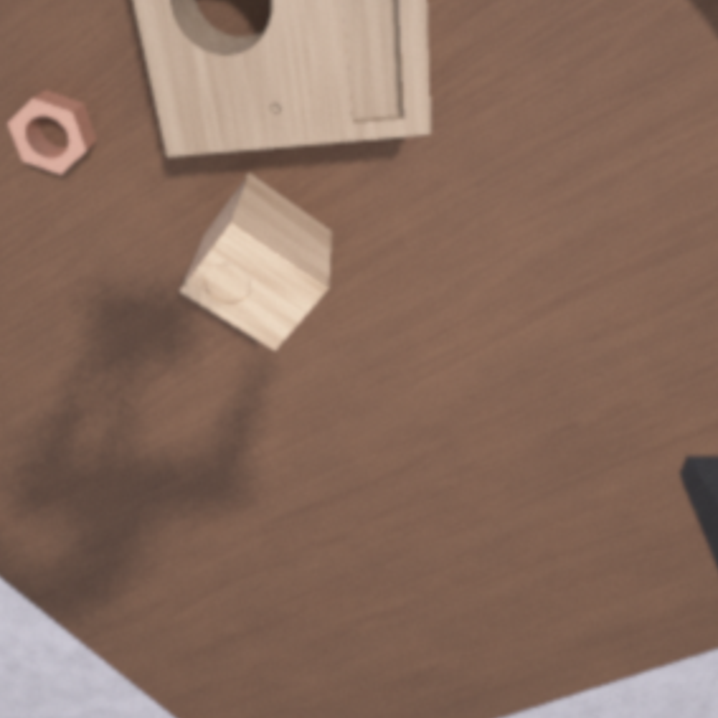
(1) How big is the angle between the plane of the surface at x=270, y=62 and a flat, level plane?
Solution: 0°
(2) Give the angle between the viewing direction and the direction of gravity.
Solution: 34°
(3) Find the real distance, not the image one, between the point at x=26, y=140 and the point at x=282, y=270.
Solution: 16.9 centimetres
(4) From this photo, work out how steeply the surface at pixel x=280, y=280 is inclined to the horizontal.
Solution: 0°
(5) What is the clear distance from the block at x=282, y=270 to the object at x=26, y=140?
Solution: 8.4 centimetres
